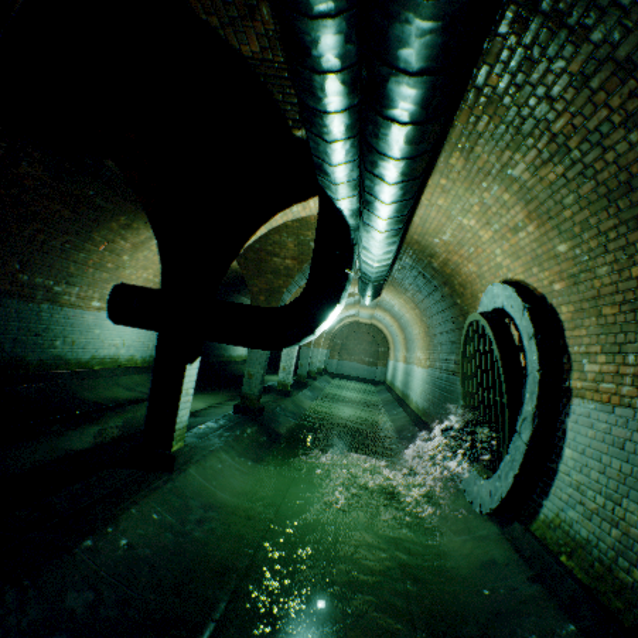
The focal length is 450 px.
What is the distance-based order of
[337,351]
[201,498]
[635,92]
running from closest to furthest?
[635,92], [201,498], [337,351]

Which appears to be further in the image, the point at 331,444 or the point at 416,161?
the point at 331,444

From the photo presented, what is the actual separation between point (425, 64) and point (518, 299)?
418 centimetres

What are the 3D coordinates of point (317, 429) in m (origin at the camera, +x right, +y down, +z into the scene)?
(-0.03, 3.14, 12.60)

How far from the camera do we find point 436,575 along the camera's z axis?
4.80 metres

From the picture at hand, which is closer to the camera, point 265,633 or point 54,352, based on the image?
point 265,633

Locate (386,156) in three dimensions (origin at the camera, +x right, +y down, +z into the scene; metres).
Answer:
(0.50, -1.17, 3.37)

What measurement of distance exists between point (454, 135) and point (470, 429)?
16.0 feet

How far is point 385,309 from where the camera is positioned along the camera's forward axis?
21.6 m

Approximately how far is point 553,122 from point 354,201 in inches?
99.4

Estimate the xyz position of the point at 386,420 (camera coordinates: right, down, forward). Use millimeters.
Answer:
(2501, 3755, 16264)

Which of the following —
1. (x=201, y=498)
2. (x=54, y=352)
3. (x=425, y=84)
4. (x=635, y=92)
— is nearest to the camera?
(x=425, y=84)

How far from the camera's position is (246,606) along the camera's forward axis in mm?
3948

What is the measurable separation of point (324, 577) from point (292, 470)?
3.45 metres

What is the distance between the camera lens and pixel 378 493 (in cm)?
796

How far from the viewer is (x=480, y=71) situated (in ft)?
12.3

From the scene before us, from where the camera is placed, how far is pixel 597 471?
4010mm

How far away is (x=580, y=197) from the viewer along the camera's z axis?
13.5 ft

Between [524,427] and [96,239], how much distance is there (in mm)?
10405

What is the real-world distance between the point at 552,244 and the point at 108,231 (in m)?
10.1

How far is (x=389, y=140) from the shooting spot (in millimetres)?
3144

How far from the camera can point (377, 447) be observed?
1164 centimetres

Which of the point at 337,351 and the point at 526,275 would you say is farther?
the point at 337,351
